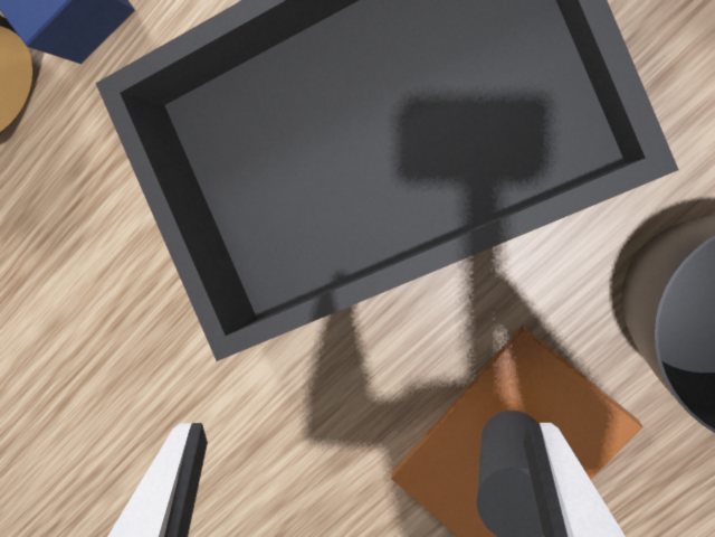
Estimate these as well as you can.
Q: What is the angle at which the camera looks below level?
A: ~76°
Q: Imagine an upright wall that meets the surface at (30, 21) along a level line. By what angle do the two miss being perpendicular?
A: ~0°
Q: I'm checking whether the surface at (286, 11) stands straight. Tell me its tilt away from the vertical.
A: ~0°
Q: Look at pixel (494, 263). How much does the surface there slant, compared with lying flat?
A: ~0°
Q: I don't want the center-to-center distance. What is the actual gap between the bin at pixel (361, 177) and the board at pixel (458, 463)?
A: ~41 mm
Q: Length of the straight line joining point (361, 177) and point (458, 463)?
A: ~139 mm
